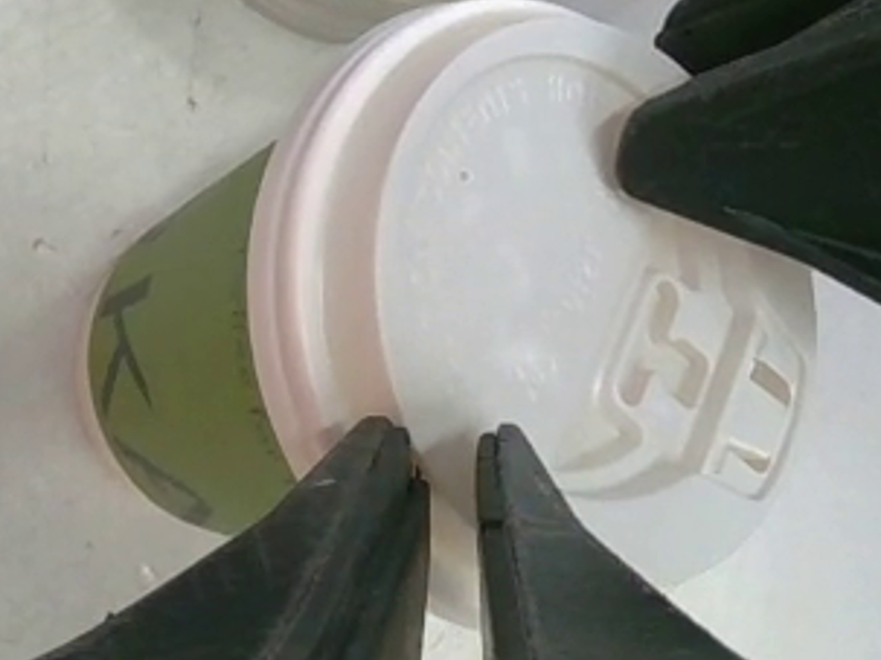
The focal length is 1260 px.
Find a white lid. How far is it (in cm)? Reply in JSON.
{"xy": [492, 295], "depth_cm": 15.8}
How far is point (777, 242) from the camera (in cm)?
16.6
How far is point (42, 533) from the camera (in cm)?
23.6
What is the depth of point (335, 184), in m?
0.154
